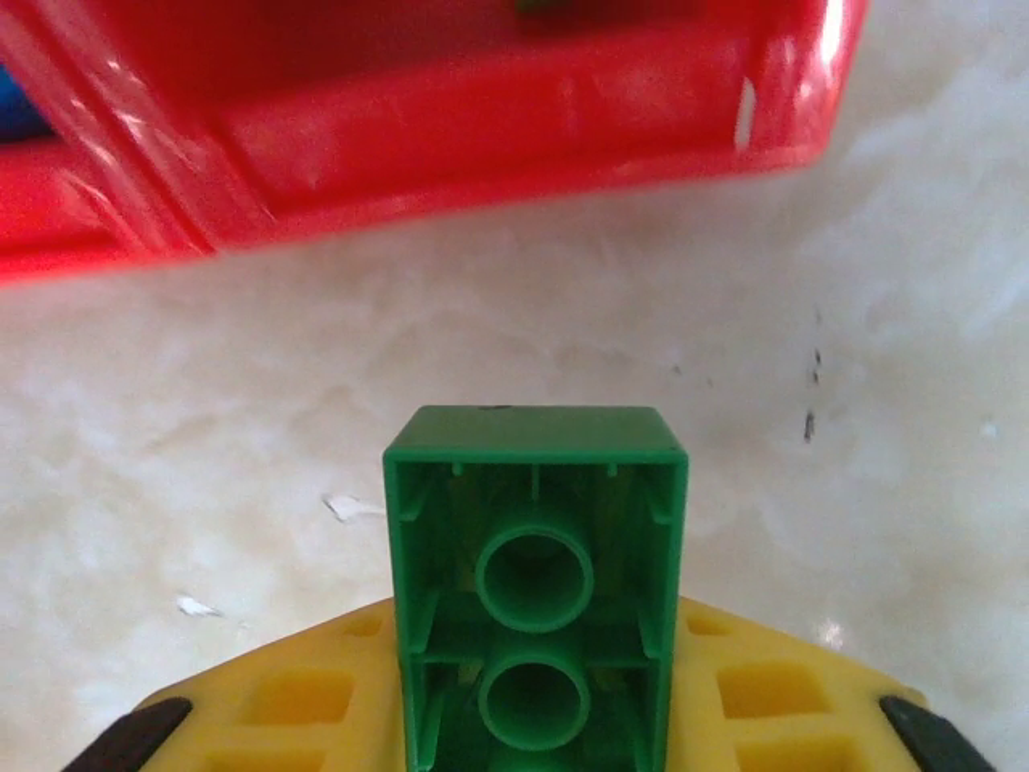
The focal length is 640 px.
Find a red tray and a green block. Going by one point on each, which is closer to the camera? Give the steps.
Red tray: at (222, 124), depth: about 10.9 cm
Green block: at (537, 515), depth: about 7.2 cm
Comparison: 7.2 < 10.9
Closer to the camera: green block
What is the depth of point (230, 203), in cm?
11.8
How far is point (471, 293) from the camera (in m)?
0.15
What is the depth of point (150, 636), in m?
0.17
